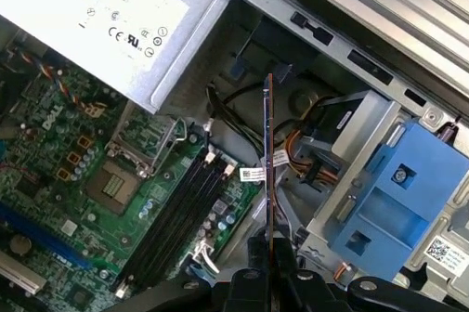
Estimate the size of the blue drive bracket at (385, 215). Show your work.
Physical size ≈ 8.0 cm
Opposite edges: (353, 263), (437, 138)
Size in the image = √((437 − 353)² + (263 − 138)²) = 151 px
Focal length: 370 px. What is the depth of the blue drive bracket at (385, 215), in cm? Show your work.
Distance from the camera = focal length × physical size / size in the image = 370 × 8.0 / 151 = 19.6 cm
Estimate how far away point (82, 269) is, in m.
0.353
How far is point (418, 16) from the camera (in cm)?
35.0
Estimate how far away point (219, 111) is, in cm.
33.6
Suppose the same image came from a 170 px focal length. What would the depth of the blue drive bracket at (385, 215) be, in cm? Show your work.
Distance from the camera = focal length × physical size / size in the image = 170 × 8.0 / 151 = 9.0 cm
